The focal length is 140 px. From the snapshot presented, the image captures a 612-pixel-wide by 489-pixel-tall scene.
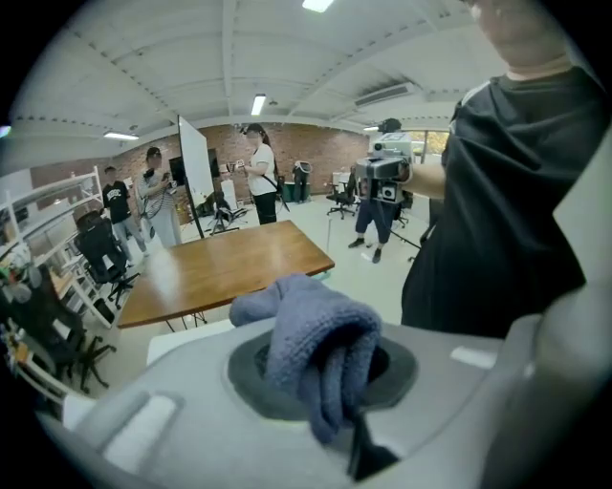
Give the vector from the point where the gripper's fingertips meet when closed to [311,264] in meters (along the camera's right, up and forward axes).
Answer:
(-0.006, -0.039, 0.496)

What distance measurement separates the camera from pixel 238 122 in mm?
2892

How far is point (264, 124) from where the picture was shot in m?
3.241

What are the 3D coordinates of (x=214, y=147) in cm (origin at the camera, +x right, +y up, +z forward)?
(-253.6, 250.9, 297.4)

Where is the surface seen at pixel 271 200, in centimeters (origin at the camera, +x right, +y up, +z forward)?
(-47.0, 50.2, 163.2)

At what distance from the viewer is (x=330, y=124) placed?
386.0 centimetres

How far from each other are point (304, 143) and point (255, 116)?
64.40 inches

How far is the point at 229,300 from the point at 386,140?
0.647m

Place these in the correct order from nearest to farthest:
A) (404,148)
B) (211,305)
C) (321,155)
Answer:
(404,148), (211,305), (321,155)

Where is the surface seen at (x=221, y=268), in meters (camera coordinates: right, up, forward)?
(-0.394, -0.117, 0.569)

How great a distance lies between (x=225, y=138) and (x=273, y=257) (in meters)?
4.229

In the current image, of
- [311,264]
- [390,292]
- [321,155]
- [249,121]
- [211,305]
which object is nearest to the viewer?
[211,305]

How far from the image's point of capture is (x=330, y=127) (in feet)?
12.961

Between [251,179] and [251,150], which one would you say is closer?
[251,179]

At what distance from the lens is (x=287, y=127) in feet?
11.574

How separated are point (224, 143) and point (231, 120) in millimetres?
643

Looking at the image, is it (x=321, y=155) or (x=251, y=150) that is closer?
(x=251, y=150)

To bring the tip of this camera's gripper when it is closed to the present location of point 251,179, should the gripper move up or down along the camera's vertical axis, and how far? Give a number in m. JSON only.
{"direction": "up", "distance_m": 0.771}

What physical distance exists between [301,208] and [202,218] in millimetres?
2601

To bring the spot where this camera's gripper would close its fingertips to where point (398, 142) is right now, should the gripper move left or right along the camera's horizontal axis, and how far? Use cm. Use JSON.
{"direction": "right", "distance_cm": 17.7}

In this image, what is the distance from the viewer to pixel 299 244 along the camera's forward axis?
2.453 ft

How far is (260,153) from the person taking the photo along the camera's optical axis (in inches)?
52.61

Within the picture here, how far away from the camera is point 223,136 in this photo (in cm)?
294.1

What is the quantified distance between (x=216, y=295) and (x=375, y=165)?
59.6 centimetres

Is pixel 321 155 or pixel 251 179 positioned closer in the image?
pixel 251 179

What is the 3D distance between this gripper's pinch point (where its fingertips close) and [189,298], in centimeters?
57.2

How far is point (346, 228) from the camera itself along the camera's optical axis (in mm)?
2575
